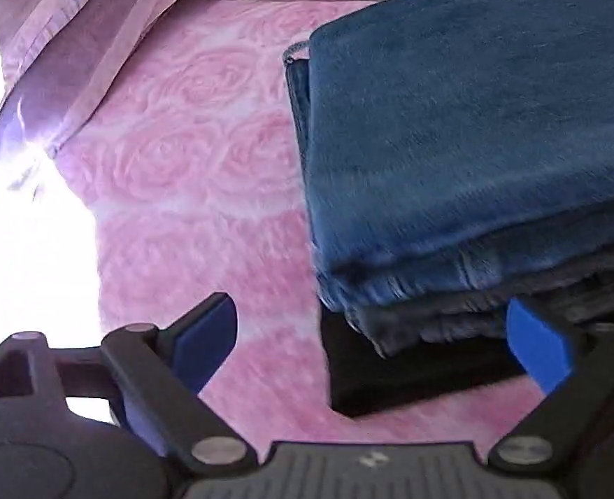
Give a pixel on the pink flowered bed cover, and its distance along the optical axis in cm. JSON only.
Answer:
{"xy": [188, 176], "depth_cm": 47.5}

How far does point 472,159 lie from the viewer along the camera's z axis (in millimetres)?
240

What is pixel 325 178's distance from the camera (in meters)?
0.251

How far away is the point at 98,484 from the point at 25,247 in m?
0.513

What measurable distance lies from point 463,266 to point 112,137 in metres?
0.466

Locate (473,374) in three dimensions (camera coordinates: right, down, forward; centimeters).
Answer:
(9.0, 7.1, 27.3)

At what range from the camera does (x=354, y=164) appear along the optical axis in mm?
258

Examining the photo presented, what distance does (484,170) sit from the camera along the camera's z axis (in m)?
0.225

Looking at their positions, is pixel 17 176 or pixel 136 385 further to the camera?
pixel 17 176

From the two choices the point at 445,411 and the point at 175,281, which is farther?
the point at 175,281

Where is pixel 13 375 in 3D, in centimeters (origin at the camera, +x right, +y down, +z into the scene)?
(-5.7, 2.6, 8.8)

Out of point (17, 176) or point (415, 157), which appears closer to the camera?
point (415, 157)

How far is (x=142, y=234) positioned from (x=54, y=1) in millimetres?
307

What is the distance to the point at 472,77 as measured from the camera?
0.283 metres

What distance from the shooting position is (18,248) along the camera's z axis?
0.497 m

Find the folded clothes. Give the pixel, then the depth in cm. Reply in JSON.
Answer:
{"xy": [559, 176], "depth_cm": 19.9}

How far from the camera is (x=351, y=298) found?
24.2 cm

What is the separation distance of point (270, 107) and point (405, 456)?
18.32 inches

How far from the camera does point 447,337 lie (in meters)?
0.263
